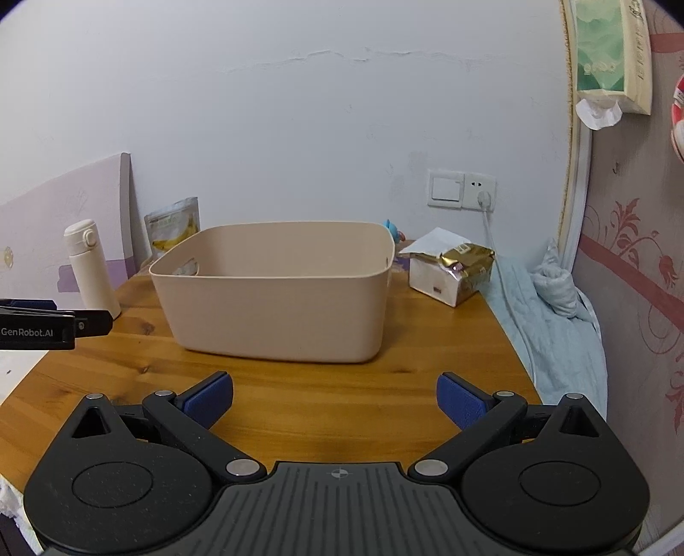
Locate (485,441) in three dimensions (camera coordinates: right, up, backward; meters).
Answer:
(0.035, -0.034, -0.066)

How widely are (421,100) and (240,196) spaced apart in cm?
49.1

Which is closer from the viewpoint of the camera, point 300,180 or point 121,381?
point 121,381

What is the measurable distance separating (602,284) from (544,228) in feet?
0.744

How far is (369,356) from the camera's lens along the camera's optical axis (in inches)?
14.31

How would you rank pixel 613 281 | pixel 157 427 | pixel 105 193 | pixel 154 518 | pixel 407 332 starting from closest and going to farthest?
pixel 154 518 < pixel 157 427 < pixel 407 332 < pixel 613 281 < pixel 105 193

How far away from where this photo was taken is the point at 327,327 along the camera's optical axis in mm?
332

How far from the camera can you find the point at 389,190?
0.711 m

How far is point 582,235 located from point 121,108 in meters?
1.288

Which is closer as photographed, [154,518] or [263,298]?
[154,518]

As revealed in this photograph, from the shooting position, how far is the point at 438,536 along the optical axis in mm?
39

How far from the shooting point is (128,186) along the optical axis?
70.2 cm

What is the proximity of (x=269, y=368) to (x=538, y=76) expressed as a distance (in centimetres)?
86.5

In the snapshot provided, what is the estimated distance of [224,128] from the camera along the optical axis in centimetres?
65.6

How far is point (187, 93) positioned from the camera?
0.606m

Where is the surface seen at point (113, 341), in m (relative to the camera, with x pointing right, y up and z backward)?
(-0.356, -0.063, -0.411)

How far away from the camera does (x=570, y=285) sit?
52.5cm

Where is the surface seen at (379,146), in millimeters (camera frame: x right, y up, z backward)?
(93, 350, -663)

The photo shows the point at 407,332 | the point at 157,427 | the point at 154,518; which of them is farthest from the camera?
the point at 407,332

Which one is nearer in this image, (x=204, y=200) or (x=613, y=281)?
(x=613, y=281)

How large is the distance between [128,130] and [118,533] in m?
0.966

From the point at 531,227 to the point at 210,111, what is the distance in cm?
86.4

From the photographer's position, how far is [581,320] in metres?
0.529
